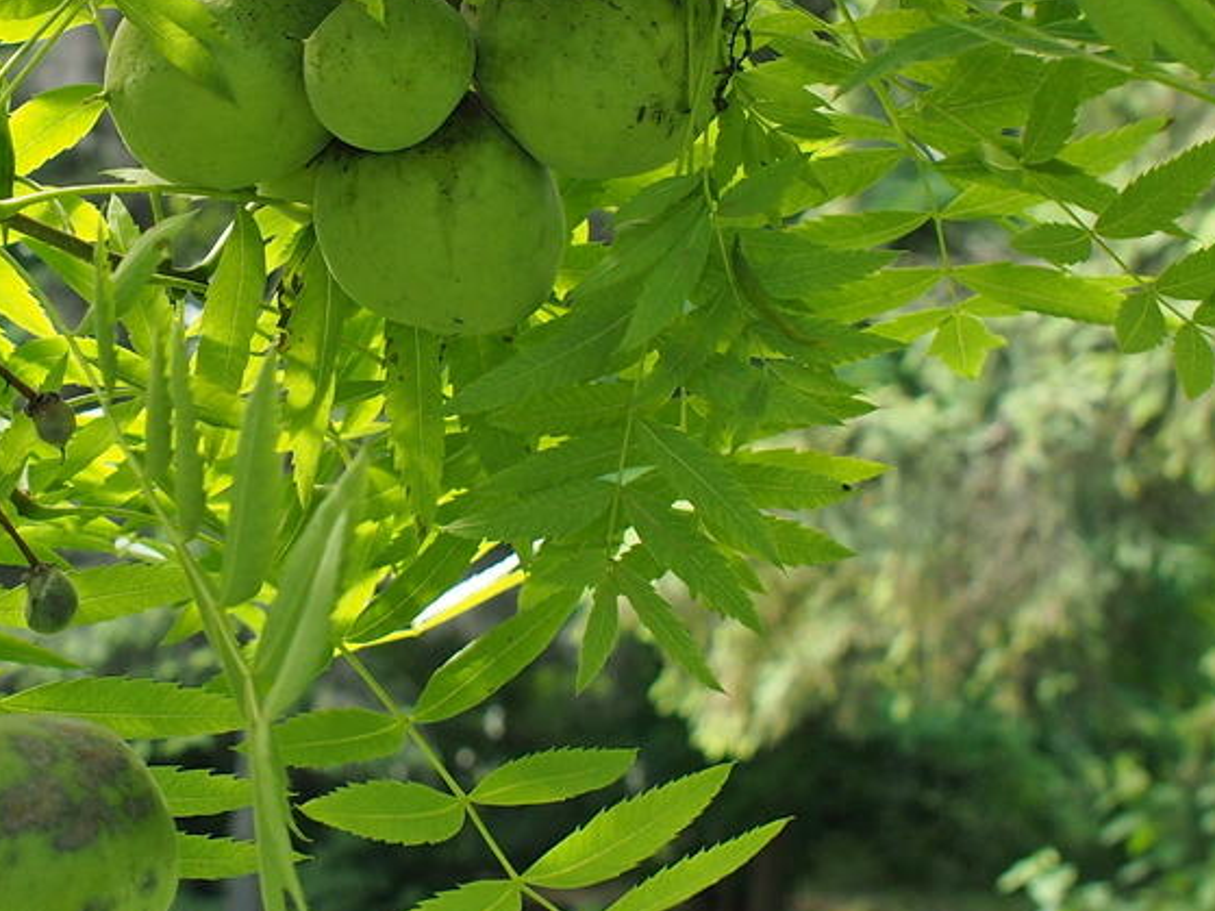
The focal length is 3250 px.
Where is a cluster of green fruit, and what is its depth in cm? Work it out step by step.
Pixel: (433, 114)
Edge pixels: (129, 142), (707, 92)
Size in pixels = sqrt((707 - 129)^2 + (142 - 92)^2) = 580 px
True size ≈ 10.7 cm
Depth = focal length * true size / size in pixels = 3250 * 10.7 / 580 = 60.0 cm
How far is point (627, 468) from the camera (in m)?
0.627
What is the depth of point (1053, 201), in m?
0.650
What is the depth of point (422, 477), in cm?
64.7
